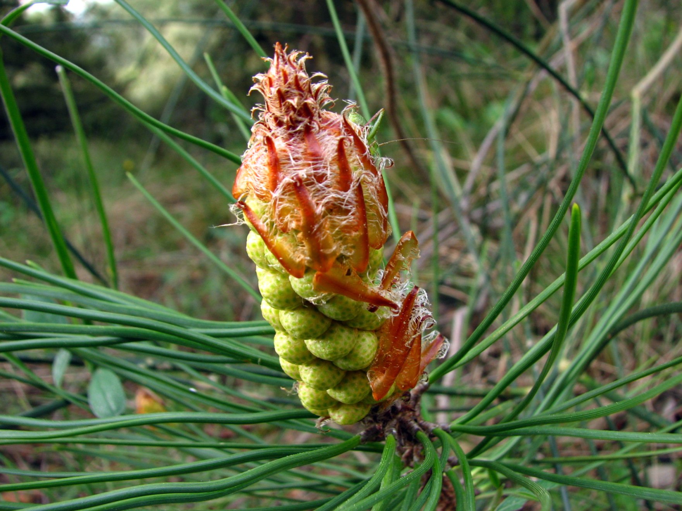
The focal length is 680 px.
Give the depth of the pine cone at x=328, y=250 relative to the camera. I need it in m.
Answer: 0.099 m
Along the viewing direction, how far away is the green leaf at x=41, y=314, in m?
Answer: 0.155 m
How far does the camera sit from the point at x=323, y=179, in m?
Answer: 0.101 m
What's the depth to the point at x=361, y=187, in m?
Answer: 0.099 m
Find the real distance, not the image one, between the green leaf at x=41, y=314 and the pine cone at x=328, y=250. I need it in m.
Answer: 0.088 m
